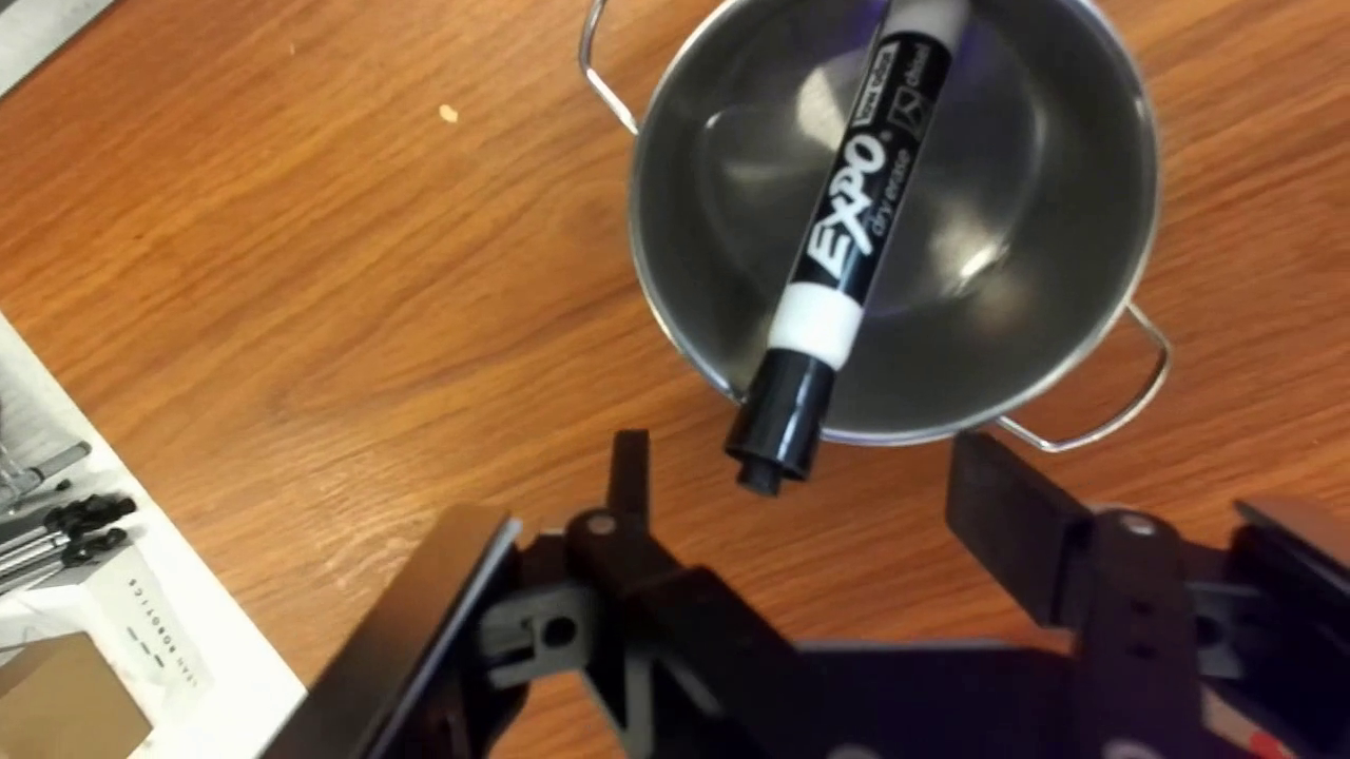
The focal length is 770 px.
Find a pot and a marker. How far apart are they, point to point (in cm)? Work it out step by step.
Pot: pixel (1055, 222), depth ≈ 18.5 cm
Marker: pixel (854, 212), depth ≈ 16.0 cm
Gap in the image plane ≈ 5.3 cm
Depth gap = 18.5 - 16.0 = 2.5 cm
Total distance = sqrt(gap in the image plane^2 + depth gap^2) = sqrt(5.3^2 + 2.5^2) = 5.9 cm
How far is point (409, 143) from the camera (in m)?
0.234
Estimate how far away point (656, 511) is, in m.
0.262
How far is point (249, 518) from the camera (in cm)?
30.0
